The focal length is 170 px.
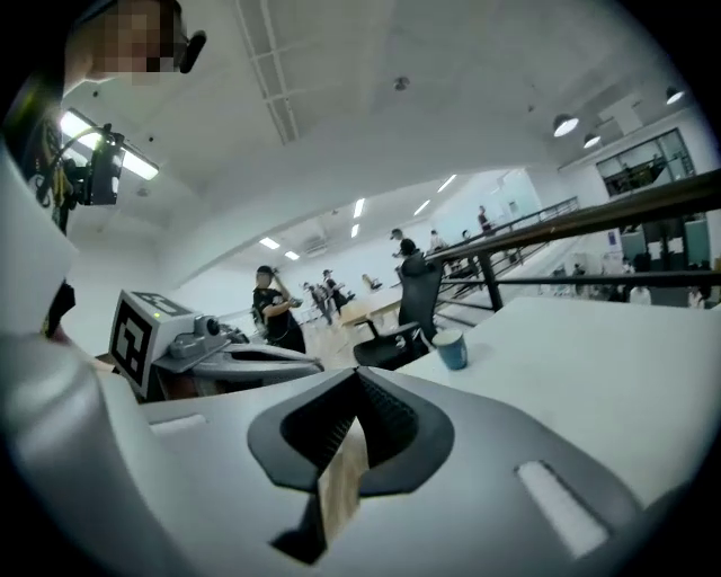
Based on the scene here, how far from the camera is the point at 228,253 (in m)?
2.202

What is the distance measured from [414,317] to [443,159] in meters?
2.859

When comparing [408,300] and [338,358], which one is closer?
[408,300]

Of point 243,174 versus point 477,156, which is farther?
point 477,156

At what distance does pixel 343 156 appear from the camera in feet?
7.133

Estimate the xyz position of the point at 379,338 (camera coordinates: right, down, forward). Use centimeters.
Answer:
(16.4, 43.7, 140.1)

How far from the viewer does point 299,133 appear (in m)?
2.019

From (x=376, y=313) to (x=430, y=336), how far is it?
535mm

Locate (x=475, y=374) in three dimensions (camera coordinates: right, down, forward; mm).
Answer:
(275, 207, 331)

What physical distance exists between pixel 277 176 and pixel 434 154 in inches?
100.77

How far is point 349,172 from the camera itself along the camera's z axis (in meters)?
2.228

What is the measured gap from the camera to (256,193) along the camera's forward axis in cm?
210.6

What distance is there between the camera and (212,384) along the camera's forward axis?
9.7cm

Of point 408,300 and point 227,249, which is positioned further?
point 227,249

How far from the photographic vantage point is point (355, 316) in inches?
63.48

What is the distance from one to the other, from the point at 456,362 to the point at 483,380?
0.259 feet

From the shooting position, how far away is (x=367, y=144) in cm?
218.5

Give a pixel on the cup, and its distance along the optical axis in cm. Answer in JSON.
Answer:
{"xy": [451, 349], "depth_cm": 36.4}
